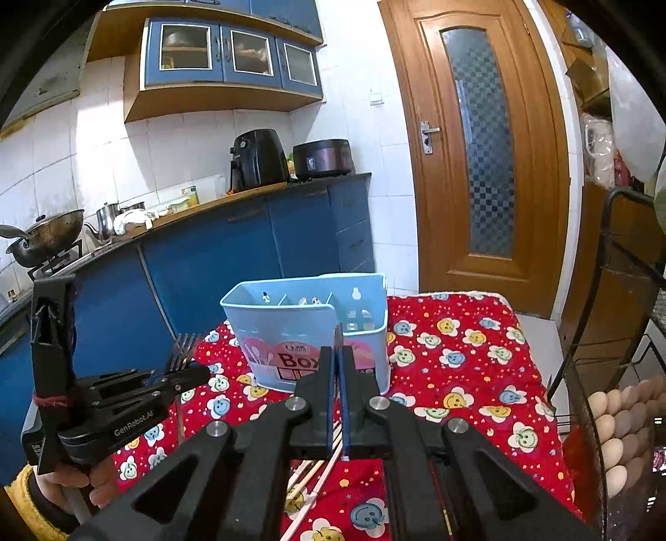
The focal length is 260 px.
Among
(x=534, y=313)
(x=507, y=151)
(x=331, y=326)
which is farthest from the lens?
(x=534, y=313)

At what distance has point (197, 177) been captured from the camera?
1.036m

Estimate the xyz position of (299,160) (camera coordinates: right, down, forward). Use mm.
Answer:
(-181, -675, 1215)

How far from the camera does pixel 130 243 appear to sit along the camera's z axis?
1.578 feet

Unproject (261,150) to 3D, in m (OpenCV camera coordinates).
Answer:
(-0.312, -0.601, 0.953)

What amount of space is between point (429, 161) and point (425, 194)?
0.608 feet

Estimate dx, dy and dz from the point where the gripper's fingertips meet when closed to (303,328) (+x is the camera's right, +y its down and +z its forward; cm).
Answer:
(-3.2, 0.4, 13.2)

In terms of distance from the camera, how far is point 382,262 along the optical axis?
5.262ft

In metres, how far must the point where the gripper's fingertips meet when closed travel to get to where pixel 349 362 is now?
0.024

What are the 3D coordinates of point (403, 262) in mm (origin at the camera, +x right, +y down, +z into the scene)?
(425, -165, 1524)

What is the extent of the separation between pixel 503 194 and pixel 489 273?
0.438 m

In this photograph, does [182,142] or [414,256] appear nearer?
[182,142]

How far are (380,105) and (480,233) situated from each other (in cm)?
88.4

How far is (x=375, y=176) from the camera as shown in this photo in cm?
136.1

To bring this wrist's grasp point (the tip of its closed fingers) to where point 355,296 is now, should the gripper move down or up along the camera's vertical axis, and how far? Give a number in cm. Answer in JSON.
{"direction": "up", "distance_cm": 2.8}

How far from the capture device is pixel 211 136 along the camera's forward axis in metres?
1.039

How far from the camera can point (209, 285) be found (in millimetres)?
703

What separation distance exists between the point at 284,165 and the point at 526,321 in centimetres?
151.3

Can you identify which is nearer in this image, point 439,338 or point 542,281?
point 439,338

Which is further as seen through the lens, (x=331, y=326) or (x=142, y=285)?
(x=142, y=285)

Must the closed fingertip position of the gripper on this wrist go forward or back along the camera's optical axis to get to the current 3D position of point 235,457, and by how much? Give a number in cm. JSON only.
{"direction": "back", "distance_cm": 6.9}

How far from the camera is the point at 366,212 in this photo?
1447 mm

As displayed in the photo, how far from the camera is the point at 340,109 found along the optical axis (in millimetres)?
1252

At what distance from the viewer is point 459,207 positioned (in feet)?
3.817

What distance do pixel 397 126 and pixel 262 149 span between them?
0.732 m

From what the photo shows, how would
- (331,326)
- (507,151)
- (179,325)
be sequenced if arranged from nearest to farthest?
(331,326) → (179,325) → (507,151)

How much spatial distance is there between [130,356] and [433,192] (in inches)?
57.00
